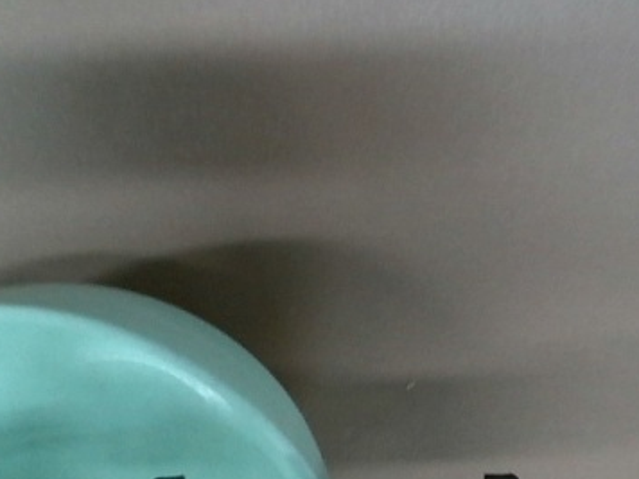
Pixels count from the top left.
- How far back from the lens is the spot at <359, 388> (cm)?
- I'd say 19.3 centimetres.
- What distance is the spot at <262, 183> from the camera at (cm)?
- The depth is 17.8 centimetres.
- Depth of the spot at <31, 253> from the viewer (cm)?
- I'd say 19.0 centimetres.
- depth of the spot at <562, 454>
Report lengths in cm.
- Close to 19.4 centimetres.
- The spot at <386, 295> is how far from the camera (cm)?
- Roughly 18.4 centimetres.
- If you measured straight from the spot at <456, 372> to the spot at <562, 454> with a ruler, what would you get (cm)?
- About 4.1 centimetres, straight-line.
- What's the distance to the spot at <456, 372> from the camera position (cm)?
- I'd estimate 18.9 centimetres.
